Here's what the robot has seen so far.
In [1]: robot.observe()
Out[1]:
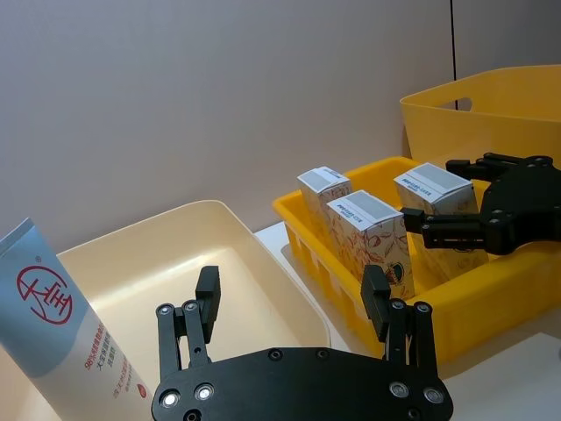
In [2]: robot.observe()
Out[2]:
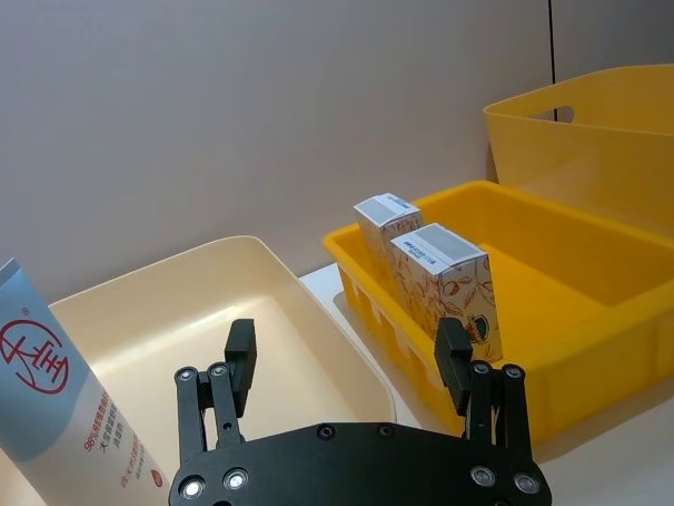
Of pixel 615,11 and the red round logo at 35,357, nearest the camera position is the red round logo at 35,357.
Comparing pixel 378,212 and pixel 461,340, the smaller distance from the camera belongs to pixel 461,340.
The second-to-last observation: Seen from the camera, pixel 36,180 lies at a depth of 400 mm.
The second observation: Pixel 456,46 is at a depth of 502 mm.
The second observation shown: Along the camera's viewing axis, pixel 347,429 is 127 mm out.
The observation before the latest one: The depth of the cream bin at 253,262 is 362 mm.
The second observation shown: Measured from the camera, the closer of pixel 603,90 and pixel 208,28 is pixel 208,28.
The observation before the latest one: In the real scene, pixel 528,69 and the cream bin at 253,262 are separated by 502 mm, point to point.
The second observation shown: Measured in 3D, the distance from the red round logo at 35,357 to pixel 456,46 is 501 mm.
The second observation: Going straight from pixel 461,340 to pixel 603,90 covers 541 mm.
